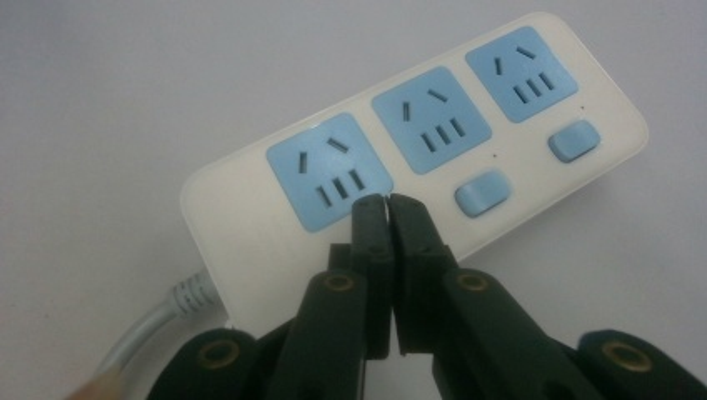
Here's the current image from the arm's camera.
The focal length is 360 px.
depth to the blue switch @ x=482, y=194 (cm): 12
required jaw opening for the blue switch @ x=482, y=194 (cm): 1
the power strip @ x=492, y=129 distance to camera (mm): 132
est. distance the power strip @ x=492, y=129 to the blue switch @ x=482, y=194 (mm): 26
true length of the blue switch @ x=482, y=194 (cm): 2
